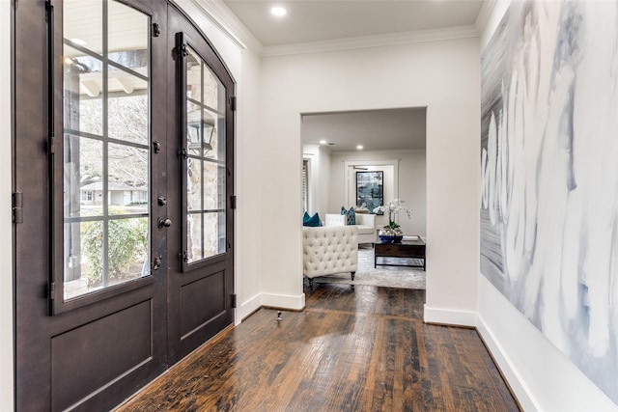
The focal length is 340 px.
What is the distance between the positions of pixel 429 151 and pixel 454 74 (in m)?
0.74

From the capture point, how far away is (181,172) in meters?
2.39

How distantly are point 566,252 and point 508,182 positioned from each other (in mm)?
870

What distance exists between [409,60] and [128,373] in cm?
340

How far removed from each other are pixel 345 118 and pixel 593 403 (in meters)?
4.86

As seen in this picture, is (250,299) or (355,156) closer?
(250,299)

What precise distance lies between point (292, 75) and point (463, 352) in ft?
9.92

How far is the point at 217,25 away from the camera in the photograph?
2.85 meters

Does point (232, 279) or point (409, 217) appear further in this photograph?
point (409, 217)

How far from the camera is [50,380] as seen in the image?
154cm

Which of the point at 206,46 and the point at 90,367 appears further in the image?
the point at 206,46

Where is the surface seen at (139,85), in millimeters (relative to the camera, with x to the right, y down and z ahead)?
(-1024, -729, 2057)

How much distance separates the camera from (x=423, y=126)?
6.19 meters

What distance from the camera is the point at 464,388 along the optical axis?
2.13 metres

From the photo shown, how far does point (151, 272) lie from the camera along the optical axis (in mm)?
2152

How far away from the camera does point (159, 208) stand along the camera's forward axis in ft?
7.23

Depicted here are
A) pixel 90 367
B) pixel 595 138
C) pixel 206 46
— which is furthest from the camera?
pixel 206 46

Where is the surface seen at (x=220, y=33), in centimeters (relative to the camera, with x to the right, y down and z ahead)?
(-76, -148, 292)

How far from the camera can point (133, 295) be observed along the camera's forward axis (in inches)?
79.4

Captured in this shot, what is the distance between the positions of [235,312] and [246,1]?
106 inches

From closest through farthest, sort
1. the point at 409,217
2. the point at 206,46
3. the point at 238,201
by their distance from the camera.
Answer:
the point at 206,46, the point at 238,201, the point at 409,217

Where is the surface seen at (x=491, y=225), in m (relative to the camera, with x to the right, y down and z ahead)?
(1.36, 0.14, 2.53)

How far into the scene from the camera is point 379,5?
2.78 metres
